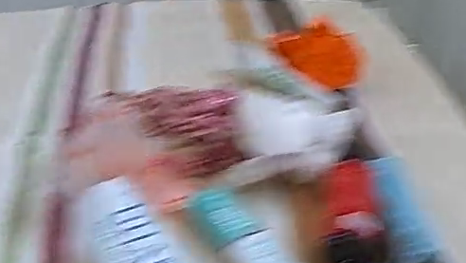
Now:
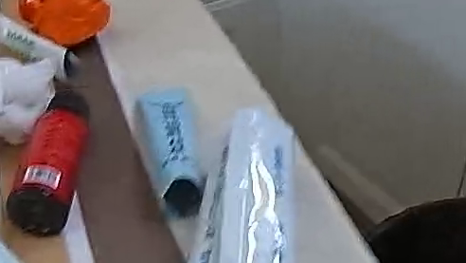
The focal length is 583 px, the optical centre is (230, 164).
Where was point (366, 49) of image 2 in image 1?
out of view
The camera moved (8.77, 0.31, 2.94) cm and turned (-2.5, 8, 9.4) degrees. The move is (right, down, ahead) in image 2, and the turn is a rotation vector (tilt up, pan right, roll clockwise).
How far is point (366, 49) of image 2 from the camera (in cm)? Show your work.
Same point in image 1: out of view, so can't triangulate
Depth by eye ≈ 78.5 cm
